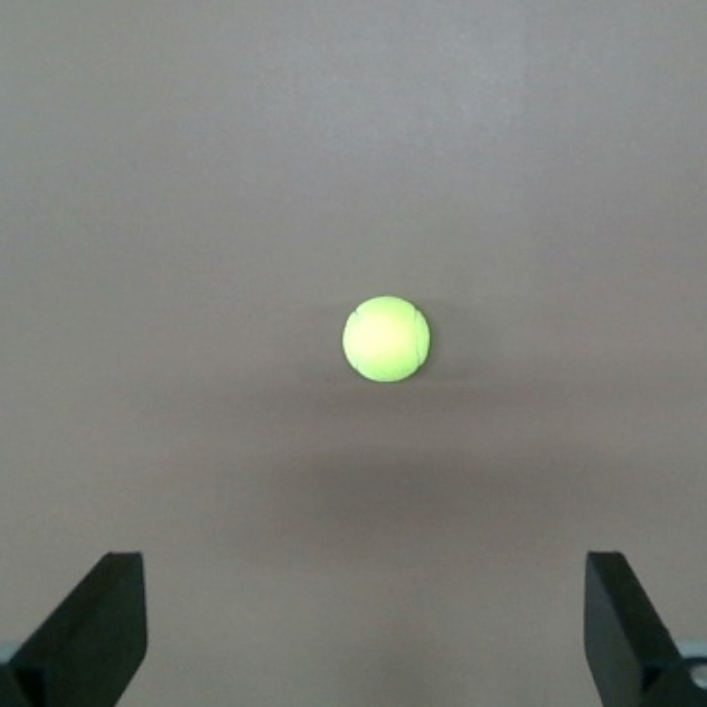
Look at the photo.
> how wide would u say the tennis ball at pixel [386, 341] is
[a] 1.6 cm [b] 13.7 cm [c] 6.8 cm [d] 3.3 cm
[c] 6.8 cm
